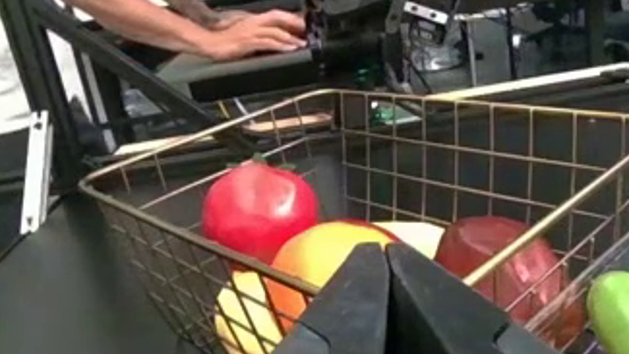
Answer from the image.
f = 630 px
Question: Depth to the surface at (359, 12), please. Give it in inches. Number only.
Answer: 21.2

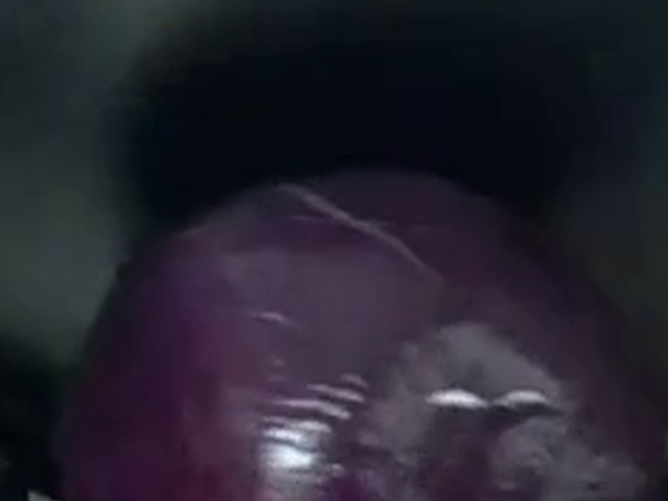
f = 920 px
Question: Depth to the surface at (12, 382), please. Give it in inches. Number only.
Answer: 5.5

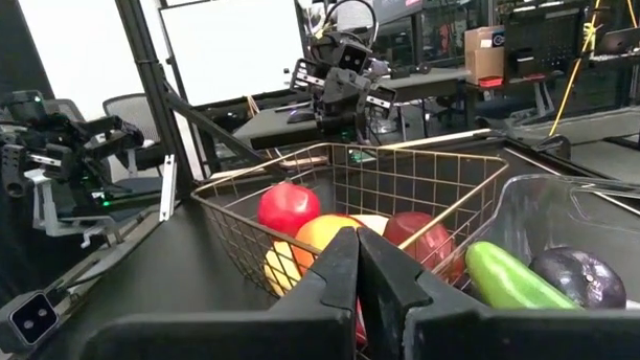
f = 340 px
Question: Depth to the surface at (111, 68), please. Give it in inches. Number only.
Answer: 119.5

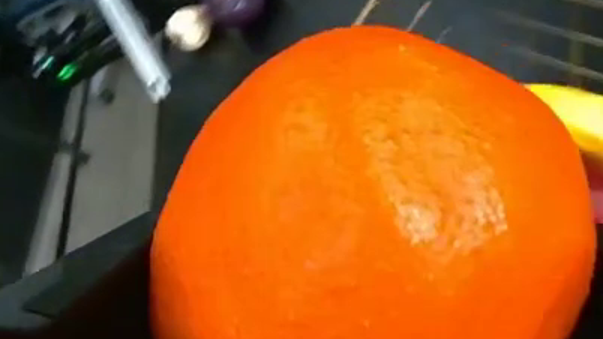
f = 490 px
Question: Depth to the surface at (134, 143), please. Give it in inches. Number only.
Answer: 22.4

